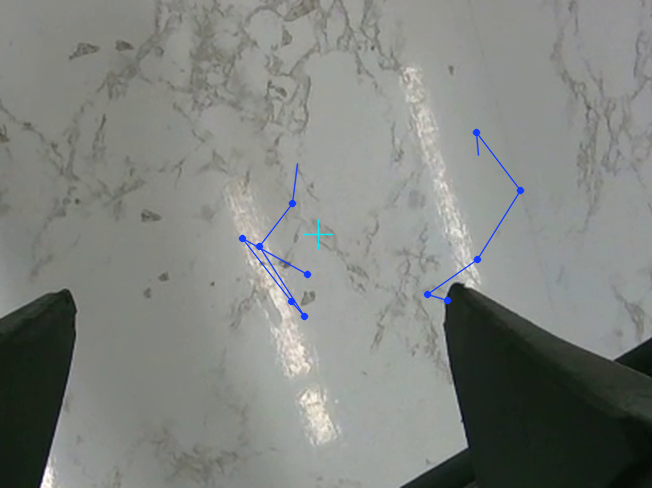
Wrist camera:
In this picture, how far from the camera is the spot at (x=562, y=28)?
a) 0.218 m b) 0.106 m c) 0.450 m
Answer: c)
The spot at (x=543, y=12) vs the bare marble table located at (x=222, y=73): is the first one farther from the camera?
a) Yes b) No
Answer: a)
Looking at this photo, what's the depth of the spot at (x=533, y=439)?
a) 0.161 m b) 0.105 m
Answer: b)
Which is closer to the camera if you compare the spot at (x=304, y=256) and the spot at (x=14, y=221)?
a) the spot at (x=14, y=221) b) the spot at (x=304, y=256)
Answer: a)
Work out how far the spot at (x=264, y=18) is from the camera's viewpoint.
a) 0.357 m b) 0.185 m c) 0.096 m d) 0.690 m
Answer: a)
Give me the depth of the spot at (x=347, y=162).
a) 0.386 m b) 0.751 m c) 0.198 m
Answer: a)
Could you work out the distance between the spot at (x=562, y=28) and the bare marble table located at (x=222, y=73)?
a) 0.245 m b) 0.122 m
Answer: a)
